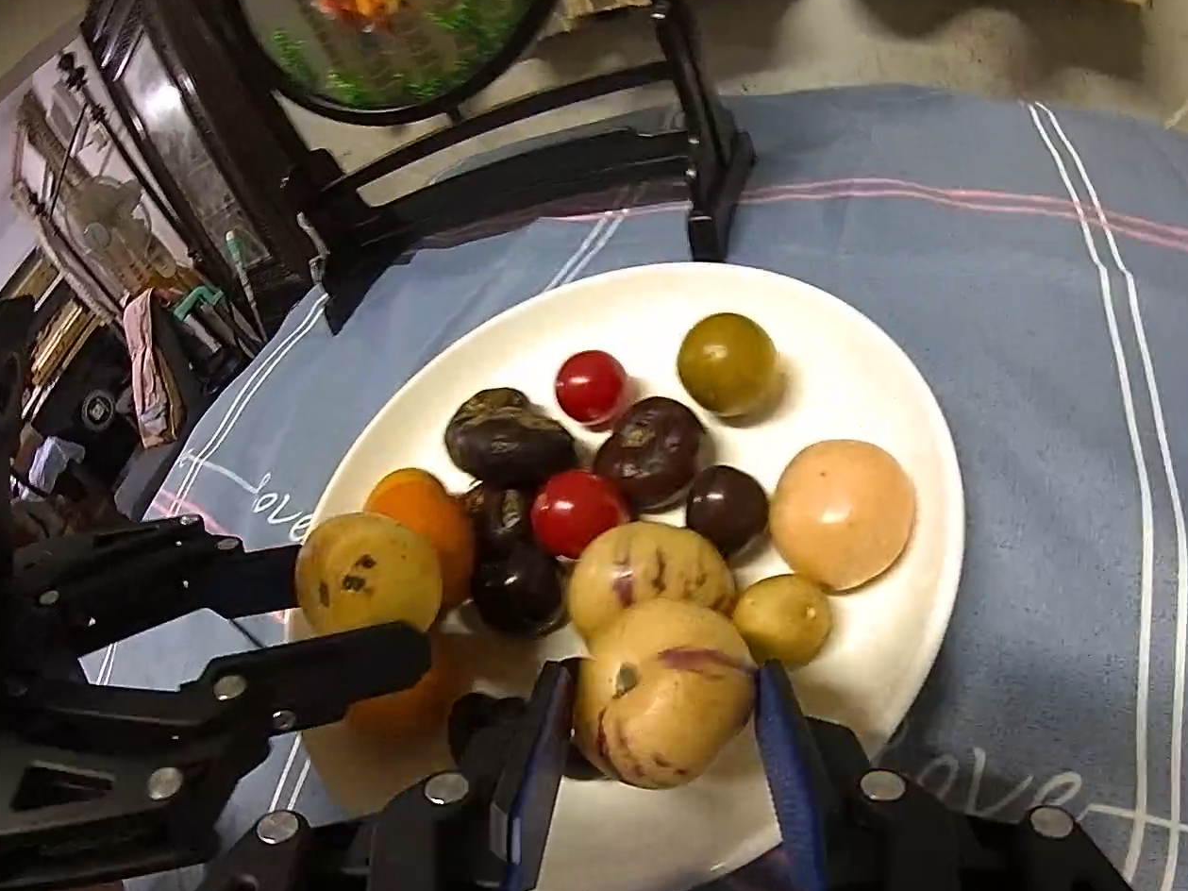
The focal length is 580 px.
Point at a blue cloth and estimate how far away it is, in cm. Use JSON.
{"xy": [1145, 479], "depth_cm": 14.7}
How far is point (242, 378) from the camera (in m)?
0.433
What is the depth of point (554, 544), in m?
0.185
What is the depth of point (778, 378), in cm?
21.5
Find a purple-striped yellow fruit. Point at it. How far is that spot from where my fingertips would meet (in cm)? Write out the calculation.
Where the fingertips would meet: pixel (671, 689), depth ≈ 12.9 cm
Purple-striped yellow fruit: pixel (662, 717), depth ≈ 10.5 cm
Forward = object depth - fingertip depth = 10.5 - 12.9 = -2.4 cm
Right of the fingertips ≈ -0.2 cm
Down from the fingertips ≈ -0.1 cm
Total distance = sqrt(forward^2 + right^2 + down^2) = sqrt((-2.4)^2 + (-0.2)^2 + (-0.1)^2) = 2.4 cm
